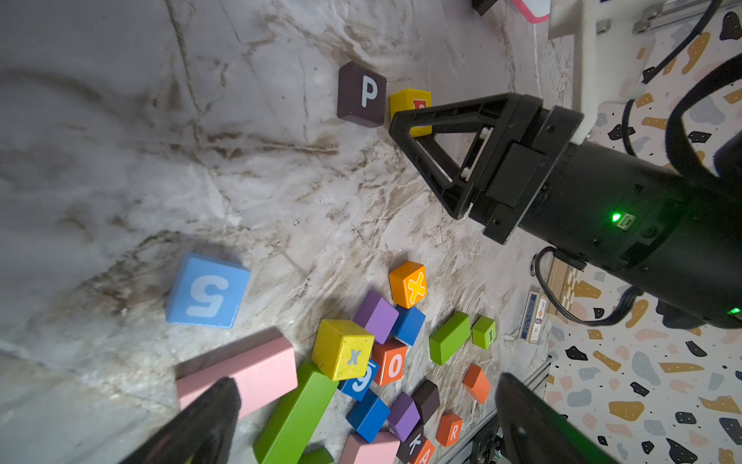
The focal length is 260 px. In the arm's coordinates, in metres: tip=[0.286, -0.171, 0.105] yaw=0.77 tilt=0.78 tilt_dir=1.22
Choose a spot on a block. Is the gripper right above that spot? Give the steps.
Block: at (207, 294)
Where the gripper would land: (267, 304)
Gap right in the image ≈ -0.035 m
Gap up in the image ≈ 0.020 m
Image right, in the arm's axes = (cos(yaw), sin(yaw)) = (cos(0.77), sin(0.77)) = (0.718, 0.696)
Image up, in the arm's axes = (-sin(yaw), cos(yaw)) = (-0.696, 0.718)
Move = gap right × image right + gap up × image up = -0.035 × (0.718, 0.696) + 0.020 × (-0.696, 0.718) = (-0.039, -0.010) m
New position = tip + move = (0.286, -0.171) + (-0.039, -0.010) = (0.247, -0.181) m
Distance to move = √((-0.039)² + (-0.010)²) = 0.040 m
Lined up (within 0.02 m)? 0.040 ≥ 0.02, so no
